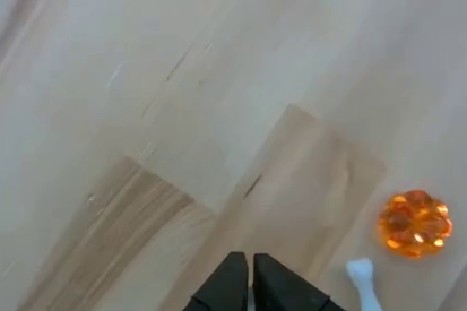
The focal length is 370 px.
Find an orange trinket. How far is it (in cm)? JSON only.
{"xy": [415, 224], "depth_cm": 12.5}
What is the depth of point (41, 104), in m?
0.130
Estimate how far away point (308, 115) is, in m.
0.131
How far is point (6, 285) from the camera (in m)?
0.131
